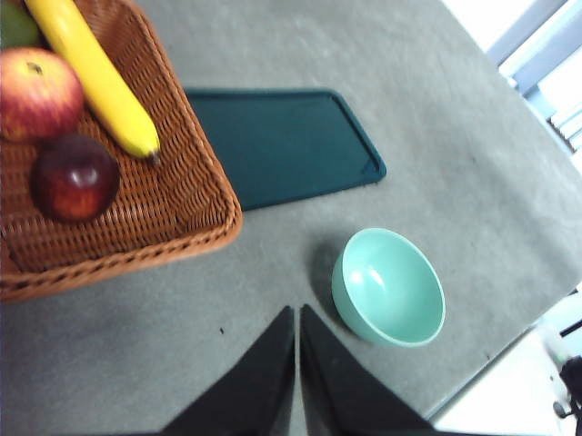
Which way to the brown wicker basket at pixel (191, 205) from the tool tip, left or right?
Left
Need to align with the yellow banana at pixel (95, 76): what's my horizontal and vertical correction?
Left: 17.6 centimetres, up: 6.0 centimetres
Robot, how far forward along the gripper's axis is the plum at pixel (75, 178) from your fingertips?
17.5 centimetres
How far forward of the tool tip is the brown wicker basket at pixel (191, 205), along the tool axis?
24.2 centimetres
Are my finger tips less than 50 centimetres off from the red-orange fruit at pixel (35, 92)? Answer yes or no.
Yes
